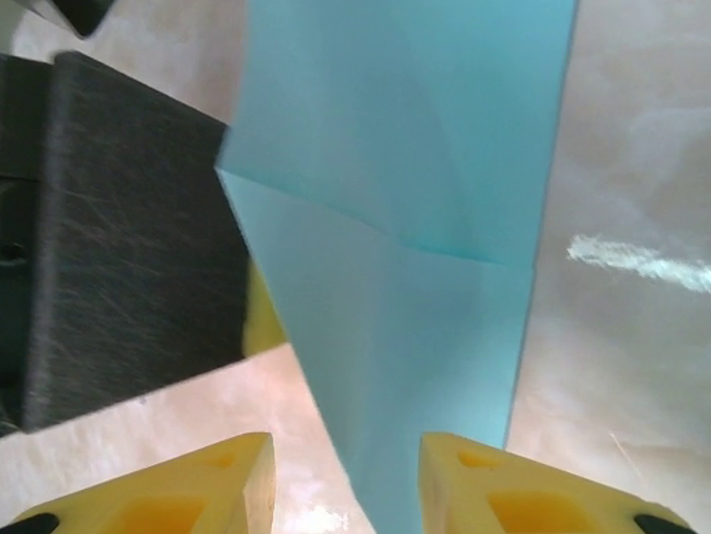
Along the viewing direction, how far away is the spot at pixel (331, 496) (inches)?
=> 6.2 inches
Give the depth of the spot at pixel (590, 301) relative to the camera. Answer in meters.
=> 0.113 meters
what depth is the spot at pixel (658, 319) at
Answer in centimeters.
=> 10.5 centimeters
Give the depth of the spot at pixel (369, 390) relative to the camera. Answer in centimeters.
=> 14.9 centimeters
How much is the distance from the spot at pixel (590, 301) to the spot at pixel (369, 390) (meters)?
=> 0.063 meters
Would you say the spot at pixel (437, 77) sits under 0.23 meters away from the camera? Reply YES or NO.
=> YES
